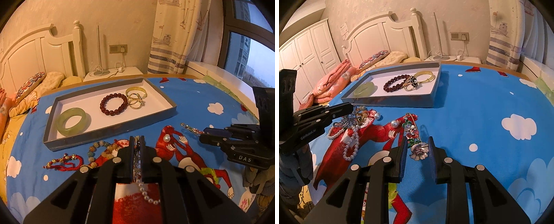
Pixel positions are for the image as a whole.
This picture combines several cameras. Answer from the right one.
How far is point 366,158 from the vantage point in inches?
5.87

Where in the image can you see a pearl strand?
(351, 139)

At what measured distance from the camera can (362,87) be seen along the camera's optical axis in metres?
0.33

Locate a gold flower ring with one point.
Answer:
(412, 82)

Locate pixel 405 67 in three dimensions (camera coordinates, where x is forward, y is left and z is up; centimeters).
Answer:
(33.0, 4.1, 15.7)

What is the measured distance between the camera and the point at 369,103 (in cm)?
24.3

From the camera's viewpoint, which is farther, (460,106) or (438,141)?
(460,106)

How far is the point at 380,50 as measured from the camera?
1.14 meters

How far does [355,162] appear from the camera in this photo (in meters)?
0.14

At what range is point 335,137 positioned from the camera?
198 millimetres

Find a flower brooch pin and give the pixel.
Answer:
[415,139]

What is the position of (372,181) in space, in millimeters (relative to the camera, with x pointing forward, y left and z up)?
(51, 28, -42)

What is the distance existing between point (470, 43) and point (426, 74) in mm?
817

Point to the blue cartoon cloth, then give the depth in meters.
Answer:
(485, 107), 0.172 meters

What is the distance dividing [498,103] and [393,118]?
0.22m

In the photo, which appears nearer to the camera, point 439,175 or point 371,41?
point 439,175

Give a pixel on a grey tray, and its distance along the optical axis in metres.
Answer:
(389, 101), 0.218 metres

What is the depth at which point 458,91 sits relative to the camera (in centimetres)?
22.1

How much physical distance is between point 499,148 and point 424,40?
1.12m

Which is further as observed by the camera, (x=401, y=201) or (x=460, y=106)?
(x=460, y=106)

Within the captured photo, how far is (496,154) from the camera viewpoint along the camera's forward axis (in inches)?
4.22

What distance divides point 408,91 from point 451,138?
158 mm
